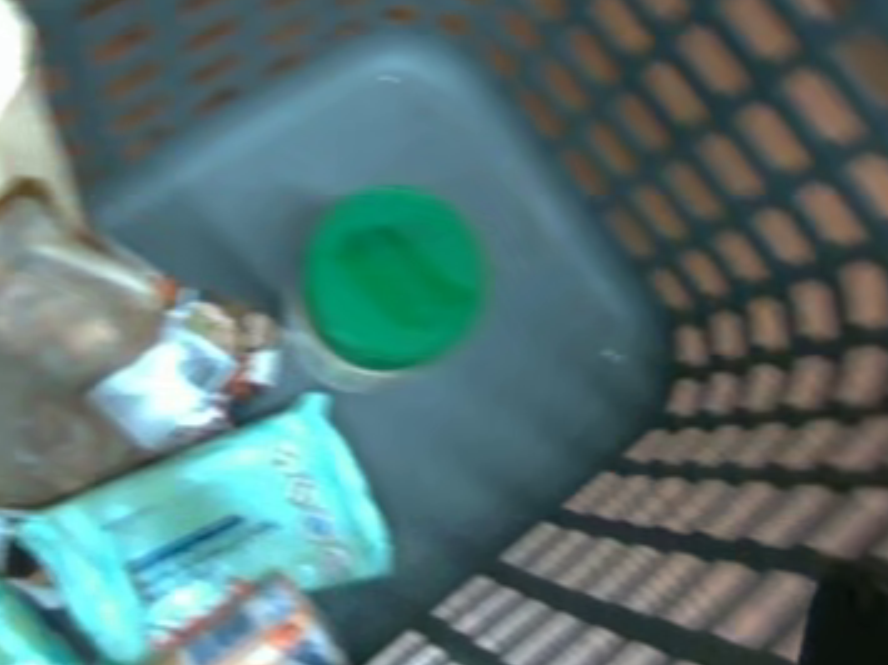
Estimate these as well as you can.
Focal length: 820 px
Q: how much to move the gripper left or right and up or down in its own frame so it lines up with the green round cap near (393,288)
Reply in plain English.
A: The sideways and vertical offset from the gripper's axis to the green round cap near (393,288) is 2.0 centimeters right and 4.4 centimeters down.
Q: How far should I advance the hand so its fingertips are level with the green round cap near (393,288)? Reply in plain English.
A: The axial distance from the jaws to the green round cap near (393,288) is 19.8 centimeters.
